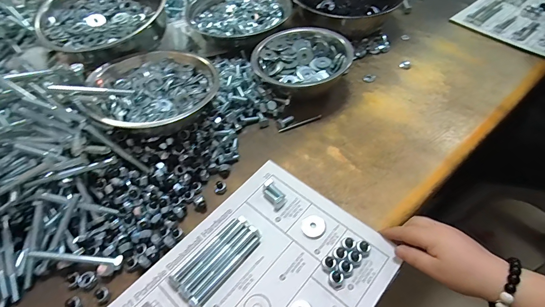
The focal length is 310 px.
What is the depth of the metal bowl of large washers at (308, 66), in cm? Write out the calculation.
Edges: (250, 62), (352, 62)
Actual size ≈ 18.8 cm
Size in the image = 352 - 250 = 102 px
Distance from the camera = focal length · actual size / size in the image = 310 · 18.8 / 102 = 57.1 cm
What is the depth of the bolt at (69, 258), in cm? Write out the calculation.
Edges: (27, 255), (122, 260)
Actual size ≈ 11.9 cm
Size in the image = √((122 - 27)² + (260 - 255)²) = 95 px
Distance from the camera = focal length · actual size / size in the image = 310 · 11.9 / 95 = 38.8 cm
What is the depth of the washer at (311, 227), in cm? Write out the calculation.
Edges: (300, 227), (326, 227)
Actual size ≈ 3.3 cm
Size in the image = 326 - 300 = 26 px
Distance from the camera = focal length · actual size / size in the image = 310 · 3.3 / 26 = 39.3 cm
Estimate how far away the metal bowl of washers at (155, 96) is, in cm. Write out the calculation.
Edges: (78, 97), (214, 96)
Actual size ≈ 21.1 cm
Size in the image = √((214 - 78)² + (97 - 96)²) = 136 px
Distance from the camera = focal length · actual size / size in the image = 310 · 21.1 / 136 = 48.1 cm
